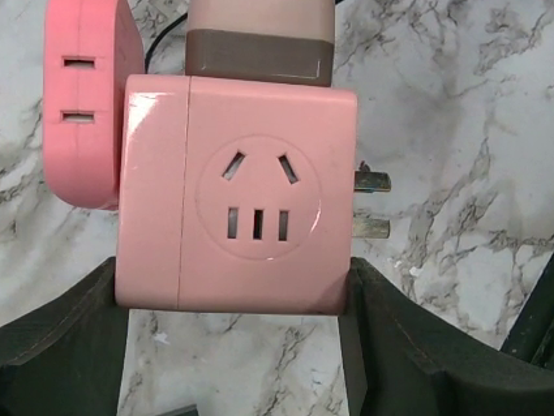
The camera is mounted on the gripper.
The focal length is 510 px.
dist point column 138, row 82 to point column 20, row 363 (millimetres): 71
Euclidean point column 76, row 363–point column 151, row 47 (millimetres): 284
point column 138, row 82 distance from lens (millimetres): 122
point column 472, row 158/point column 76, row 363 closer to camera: point column 76, row 363
